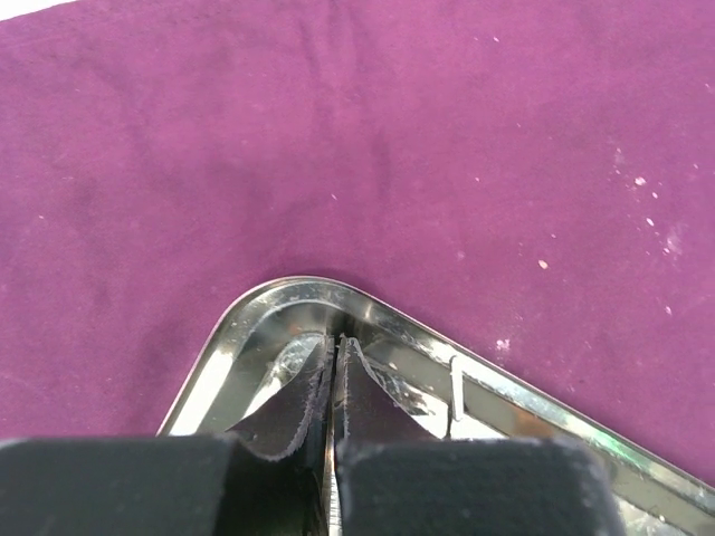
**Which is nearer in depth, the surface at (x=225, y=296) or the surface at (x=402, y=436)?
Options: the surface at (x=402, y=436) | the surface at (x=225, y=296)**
the surface at (x=402, y=436)

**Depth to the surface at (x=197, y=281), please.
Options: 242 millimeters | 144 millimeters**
144 millimeters

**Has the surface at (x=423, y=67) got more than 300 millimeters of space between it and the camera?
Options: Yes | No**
No

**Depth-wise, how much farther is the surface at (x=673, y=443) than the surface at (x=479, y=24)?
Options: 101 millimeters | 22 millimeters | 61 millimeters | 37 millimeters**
22 millimeters

